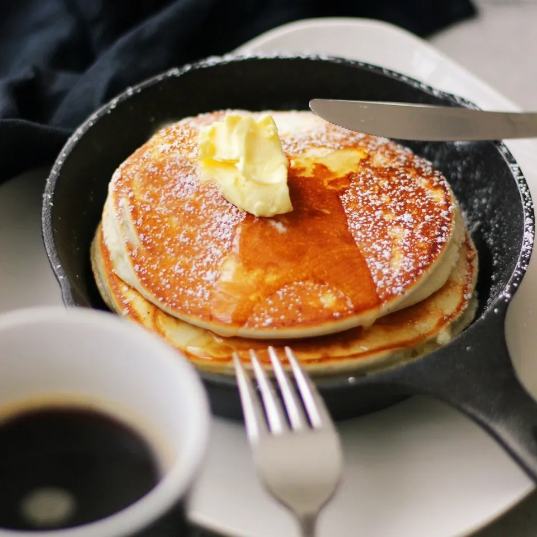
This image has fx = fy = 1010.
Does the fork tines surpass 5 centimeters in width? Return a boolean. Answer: False
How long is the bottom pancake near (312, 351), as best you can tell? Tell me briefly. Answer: around 12 centimeters
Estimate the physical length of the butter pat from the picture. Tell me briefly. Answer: It's 4 centimeters long.
